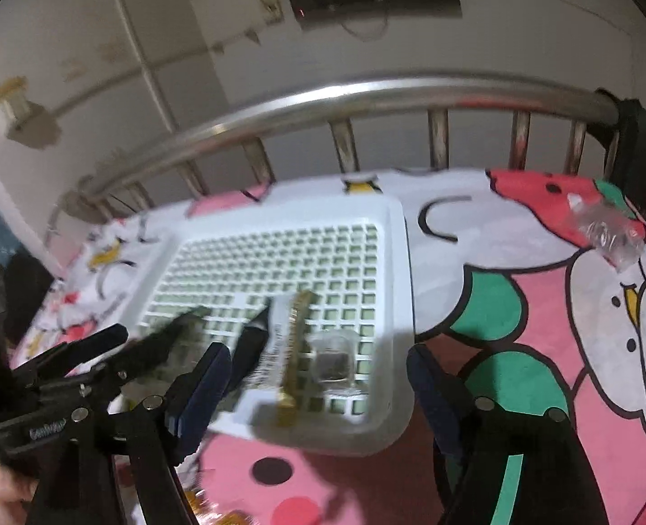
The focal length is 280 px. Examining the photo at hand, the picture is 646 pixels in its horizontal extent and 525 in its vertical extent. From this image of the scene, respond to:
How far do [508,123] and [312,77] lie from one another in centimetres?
115.4

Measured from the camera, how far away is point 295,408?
160 millimetres

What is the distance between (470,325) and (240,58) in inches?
59.49

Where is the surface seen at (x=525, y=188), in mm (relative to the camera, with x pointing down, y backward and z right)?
(-102, -295, 274)

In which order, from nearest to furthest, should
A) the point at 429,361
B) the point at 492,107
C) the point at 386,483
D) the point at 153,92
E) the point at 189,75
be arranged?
1. the point at 429,361
2. the point at 386,483
3. the point at 492,107
4. the point at 153,92
5. the point at 189,75

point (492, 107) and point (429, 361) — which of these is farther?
point (492, 107)

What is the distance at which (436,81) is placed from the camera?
0.956 feet

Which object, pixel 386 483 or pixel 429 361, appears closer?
pixel 429 361

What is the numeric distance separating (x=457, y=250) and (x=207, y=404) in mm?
255

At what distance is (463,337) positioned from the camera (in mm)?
199

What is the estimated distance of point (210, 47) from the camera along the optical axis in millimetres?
1030

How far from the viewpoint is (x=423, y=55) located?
39.02 inches

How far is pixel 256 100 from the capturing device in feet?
1.150

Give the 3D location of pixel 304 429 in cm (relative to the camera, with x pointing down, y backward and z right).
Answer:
(10.1, -14.7, -1.1)

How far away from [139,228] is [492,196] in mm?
600

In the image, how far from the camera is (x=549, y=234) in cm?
24.2

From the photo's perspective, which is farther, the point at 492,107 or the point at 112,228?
the point at 112,228

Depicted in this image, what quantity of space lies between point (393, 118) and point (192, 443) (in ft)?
1.350

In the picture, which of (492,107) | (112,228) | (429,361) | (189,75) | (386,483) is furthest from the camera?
(189,75)

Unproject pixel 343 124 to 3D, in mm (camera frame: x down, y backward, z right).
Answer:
(-197, -361, 30)

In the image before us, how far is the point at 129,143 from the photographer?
0.684 metres

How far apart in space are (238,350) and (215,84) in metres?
1.458

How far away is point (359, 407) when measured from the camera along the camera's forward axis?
16.9cm
